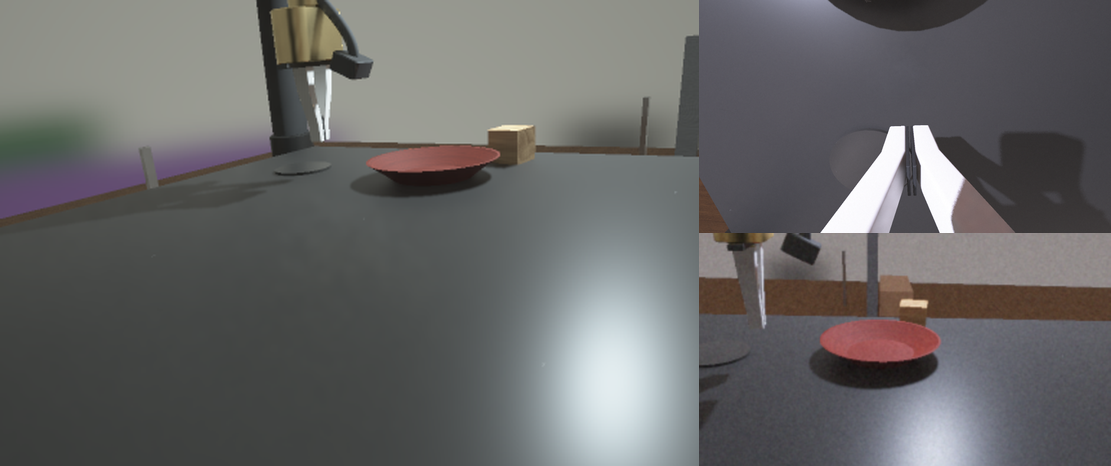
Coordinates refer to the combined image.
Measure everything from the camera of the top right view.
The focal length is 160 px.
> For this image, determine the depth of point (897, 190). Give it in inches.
~2.5 inches
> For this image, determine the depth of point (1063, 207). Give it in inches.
~7.9 inches
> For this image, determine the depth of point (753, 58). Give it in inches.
~4.9 inches
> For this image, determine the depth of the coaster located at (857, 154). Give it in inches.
~6.3 inches
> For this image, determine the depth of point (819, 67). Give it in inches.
~5.0 inches
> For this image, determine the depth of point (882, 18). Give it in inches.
~4.5 inches
